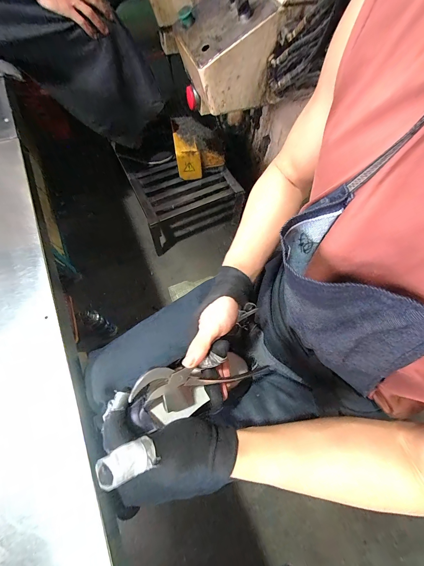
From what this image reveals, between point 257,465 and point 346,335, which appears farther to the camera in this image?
point 257,465

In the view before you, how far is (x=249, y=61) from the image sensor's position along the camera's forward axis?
63.7 centimetres

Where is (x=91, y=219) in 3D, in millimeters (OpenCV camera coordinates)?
(-578, -306, 1173)

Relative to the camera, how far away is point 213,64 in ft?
1.979

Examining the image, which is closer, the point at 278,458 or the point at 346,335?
the point at 346,335

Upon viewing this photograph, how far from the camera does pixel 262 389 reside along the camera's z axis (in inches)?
16.58

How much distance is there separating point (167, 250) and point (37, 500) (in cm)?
106.9

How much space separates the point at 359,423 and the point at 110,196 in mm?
1274

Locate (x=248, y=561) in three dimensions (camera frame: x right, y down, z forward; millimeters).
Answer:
(125, 956, 837)

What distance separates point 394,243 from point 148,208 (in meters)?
1.003

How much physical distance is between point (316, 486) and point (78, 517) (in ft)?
0.952

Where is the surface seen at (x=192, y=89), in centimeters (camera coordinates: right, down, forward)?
(-6.6, -64.7, 81.2)

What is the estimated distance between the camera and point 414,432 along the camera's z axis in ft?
0.822

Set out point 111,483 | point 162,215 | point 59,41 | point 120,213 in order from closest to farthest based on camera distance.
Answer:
point 111,483 → point 59,41 → point 162,215 → point 120,213

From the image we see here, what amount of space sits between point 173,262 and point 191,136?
581 mm

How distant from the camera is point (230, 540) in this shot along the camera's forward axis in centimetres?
88.7

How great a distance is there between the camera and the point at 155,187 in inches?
44.45

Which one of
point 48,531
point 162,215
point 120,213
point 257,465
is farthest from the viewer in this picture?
point 120,213

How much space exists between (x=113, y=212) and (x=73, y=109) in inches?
17.76

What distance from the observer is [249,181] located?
4.157ft

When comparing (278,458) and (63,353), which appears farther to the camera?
(63,353)

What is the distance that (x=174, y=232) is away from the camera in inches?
51.33

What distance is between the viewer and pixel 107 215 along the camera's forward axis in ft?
3.978
